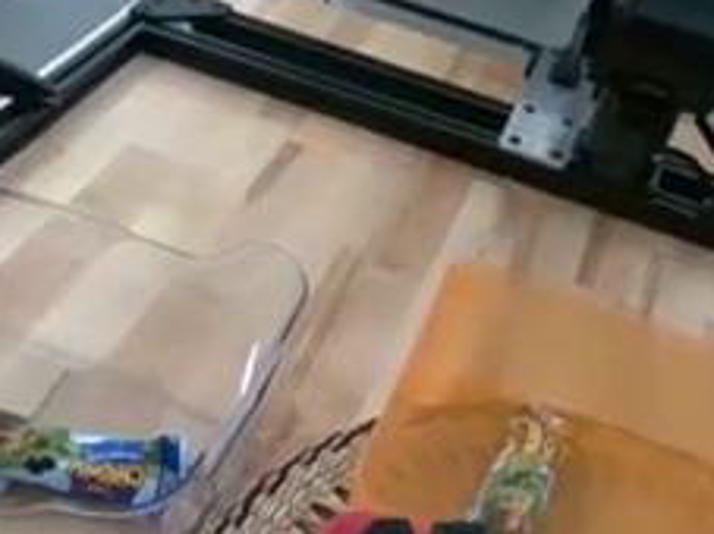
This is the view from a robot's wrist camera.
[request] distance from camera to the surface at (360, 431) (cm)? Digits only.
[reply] 51.6
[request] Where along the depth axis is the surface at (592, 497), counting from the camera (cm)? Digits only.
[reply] 50.9
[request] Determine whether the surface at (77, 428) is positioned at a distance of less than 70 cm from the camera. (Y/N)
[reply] Y
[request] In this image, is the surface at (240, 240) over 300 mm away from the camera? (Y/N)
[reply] Y
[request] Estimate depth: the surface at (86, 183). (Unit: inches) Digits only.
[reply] 25.3
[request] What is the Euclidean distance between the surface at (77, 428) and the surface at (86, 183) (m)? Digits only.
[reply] 0.206
